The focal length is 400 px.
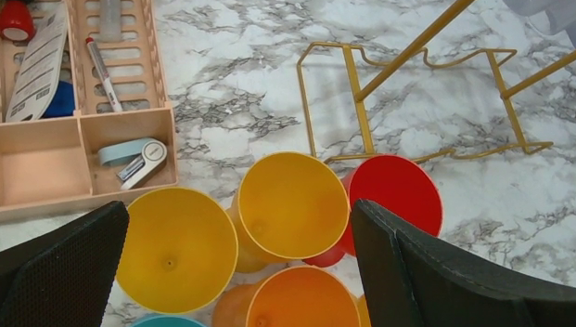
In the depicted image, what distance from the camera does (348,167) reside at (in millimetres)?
515

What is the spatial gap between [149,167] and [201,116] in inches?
3.92

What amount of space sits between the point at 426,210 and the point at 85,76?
0.38 metres

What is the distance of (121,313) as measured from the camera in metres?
0.38

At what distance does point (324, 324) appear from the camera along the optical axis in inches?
12.33

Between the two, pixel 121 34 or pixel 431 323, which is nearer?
pixel 431 323

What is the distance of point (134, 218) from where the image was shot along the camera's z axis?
271mm

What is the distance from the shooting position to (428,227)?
33.6 centimetres

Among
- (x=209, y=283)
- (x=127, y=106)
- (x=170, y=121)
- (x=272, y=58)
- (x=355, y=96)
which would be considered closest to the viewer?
(x=209, y=283)

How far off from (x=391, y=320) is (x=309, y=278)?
0.19m

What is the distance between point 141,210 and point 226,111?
0.774 ft

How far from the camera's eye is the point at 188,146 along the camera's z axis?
0.46 m

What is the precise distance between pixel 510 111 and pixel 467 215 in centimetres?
19.4

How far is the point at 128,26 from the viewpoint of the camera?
475mm

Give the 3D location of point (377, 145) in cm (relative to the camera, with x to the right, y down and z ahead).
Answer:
(11.7, -2.4, 54.0)

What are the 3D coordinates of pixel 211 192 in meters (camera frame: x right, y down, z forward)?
(-0.086, 0.033, 0.447)

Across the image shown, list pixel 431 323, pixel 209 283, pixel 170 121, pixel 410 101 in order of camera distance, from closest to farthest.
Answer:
pixel 431 323 < pixel 209 283 < pixel 170 121 < pixel 410 101

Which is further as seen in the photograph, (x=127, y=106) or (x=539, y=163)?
(x=539, y=163)

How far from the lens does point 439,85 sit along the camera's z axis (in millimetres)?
610

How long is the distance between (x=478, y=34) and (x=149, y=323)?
0.66m

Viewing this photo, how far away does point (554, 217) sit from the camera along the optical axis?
1.949 ft

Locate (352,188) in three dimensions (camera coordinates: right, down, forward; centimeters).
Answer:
(5.2, 2.0, 33.8)

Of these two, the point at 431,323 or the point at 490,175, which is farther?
the point at 490,175
